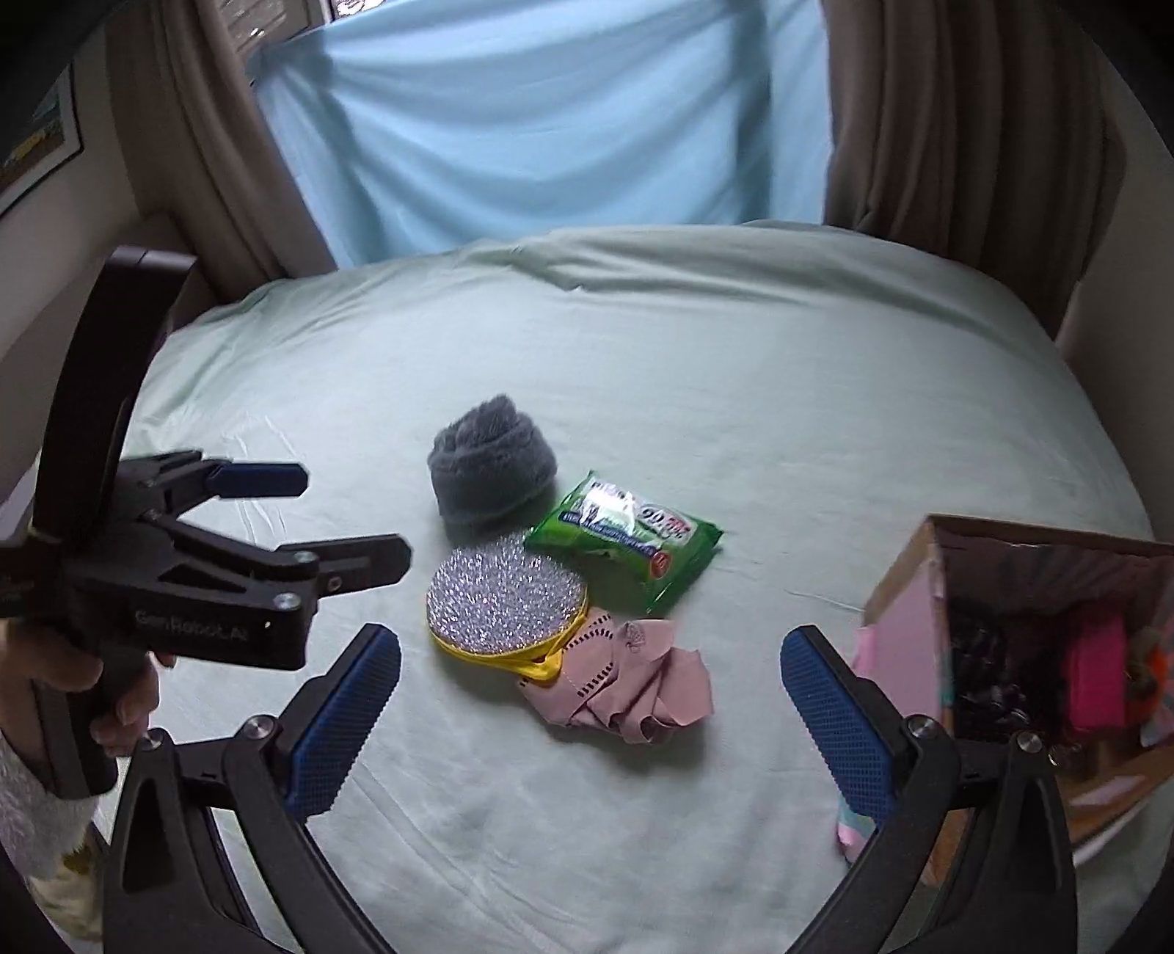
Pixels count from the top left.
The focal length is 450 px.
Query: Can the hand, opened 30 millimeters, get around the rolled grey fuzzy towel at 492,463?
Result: Nope
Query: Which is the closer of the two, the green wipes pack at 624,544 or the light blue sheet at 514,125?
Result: green wipes pack
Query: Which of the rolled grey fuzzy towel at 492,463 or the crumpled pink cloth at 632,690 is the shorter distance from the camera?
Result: crumpled pink cloth
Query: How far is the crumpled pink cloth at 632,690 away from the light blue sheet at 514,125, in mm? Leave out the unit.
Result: 962
